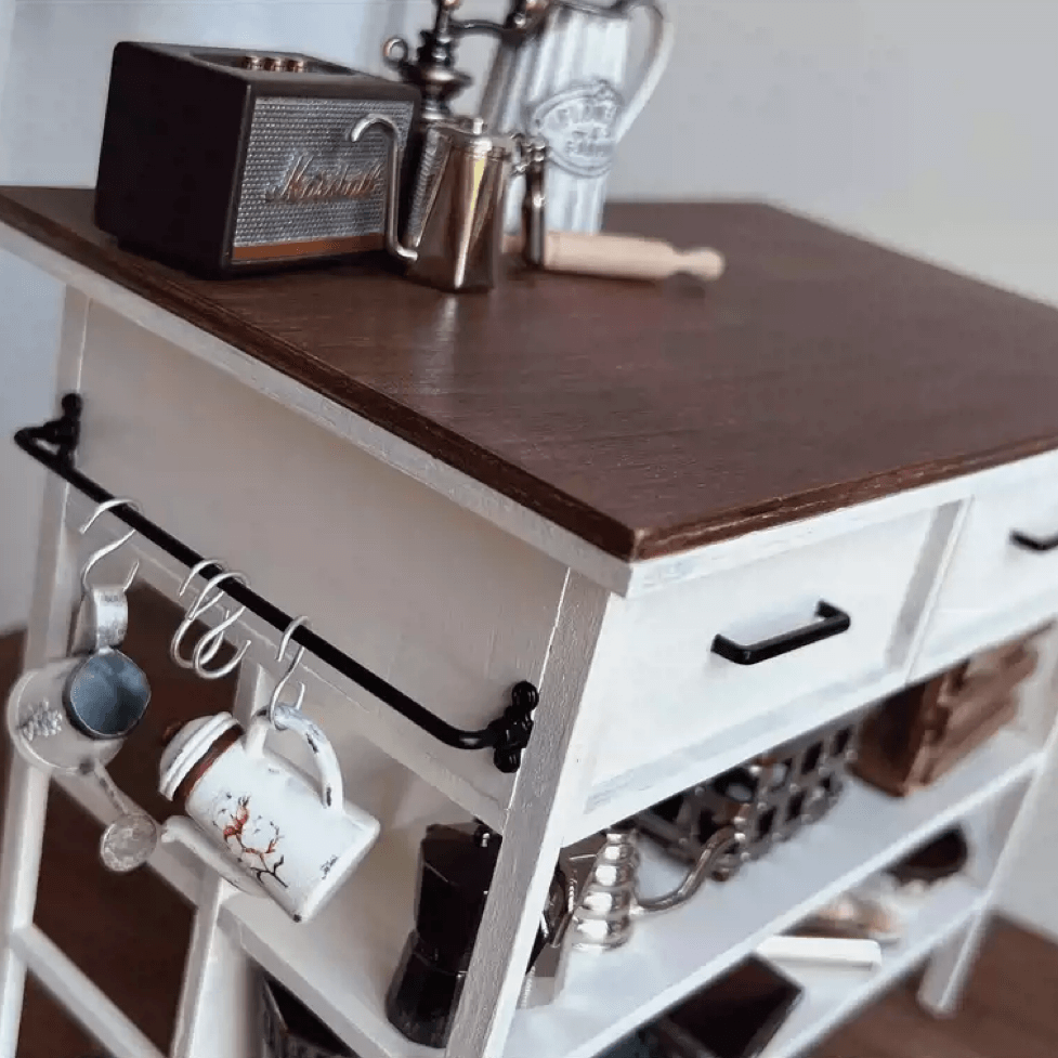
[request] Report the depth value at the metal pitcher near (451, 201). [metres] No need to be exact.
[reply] 0.23m.
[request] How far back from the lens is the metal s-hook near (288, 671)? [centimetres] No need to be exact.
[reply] 22cm.
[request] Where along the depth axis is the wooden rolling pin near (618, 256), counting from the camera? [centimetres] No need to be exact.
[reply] 26cm.
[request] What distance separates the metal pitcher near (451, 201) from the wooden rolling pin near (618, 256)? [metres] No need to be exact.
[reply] 0.03m.
